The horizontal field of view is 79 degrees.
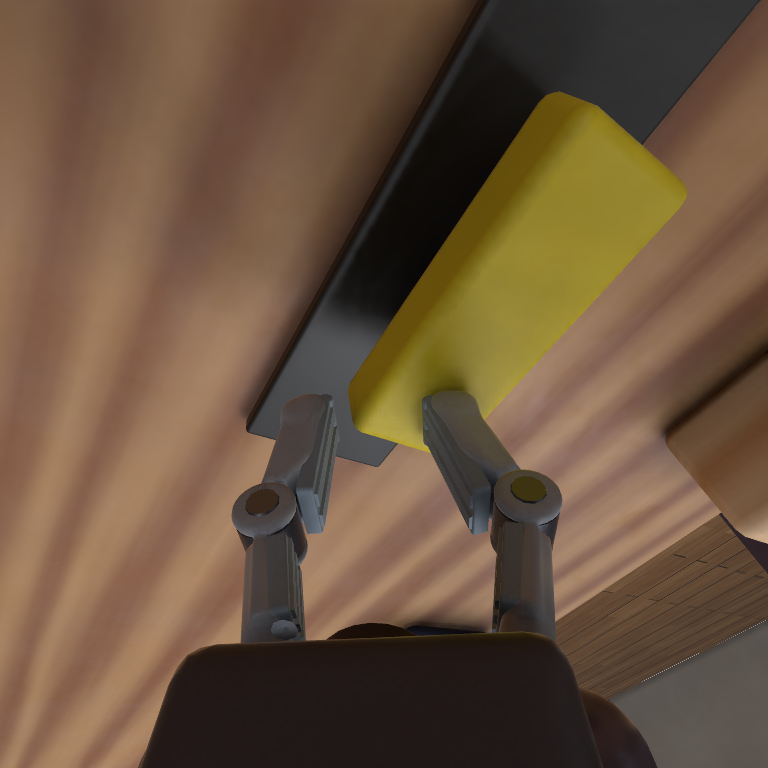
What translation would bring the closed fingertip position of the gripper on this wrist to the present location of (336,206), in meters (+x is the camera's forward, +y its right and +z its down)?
(0.016, -0.015, -0.065)

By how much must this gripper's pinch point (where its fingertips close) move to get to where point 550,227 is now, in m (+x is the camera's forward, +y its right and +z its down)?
(-0.024, 0.033, -0.046)

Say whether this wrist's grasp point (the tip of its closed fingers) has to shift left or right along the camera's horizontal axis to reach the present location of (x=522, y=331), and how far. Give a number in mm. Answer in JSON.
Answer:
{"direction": "right", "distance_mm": 32}

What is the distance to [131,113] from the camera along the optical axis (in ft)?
0.37

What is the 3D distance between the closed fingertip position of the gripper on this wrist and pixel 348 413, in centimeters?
6.1

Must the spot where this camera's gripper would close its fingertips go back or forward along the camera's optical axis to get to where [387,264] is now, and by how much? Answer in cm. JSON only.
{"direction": "forward", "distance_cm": 2.2}

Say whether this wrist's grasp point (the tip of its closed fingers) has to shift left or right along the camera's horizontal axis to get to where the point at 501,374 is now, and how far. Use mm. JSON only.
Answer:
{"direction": "right", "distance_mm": 29}

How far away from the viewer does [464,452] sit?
0.10 meters

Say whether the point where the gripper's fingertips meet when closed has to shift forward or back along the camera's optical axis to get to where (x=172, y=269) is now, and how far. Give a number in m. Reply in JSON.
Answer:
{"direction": "forward", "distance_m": 0.020}

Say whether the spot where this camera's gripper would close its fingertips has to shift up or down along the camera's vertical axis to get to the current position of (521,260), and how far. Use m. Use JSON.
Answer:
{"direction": "up", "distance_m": 0.040}

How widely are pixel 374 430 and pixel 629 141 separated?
85 millimetres

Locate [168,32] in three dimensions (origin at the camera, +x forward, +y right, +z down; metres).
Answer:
(0.105, -0.048, -0.079)

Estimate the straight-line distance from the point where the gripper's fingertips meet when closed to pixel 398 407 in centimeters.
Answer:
0.8

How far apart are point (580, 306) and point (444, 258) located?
0.03m

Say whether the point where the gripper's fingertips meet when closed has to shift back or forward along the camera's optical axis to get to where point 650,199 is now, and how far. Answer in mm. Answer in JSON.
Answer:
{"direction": "back", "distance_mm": 24}

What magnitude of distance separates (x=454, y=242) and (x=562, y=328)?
1.33 inches

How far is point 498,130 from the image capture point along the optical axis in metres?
0.12

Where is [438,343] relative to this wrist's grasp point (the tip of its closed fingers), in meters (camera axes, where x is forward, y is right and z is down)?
(-0.009, 0.011, -0.023)

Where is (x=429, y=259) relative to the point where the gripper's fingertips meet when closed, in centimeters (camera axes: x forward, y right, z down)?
(2.3, 1.2, -5.2)

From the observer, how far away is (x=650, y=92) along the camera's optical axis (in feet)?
0.40
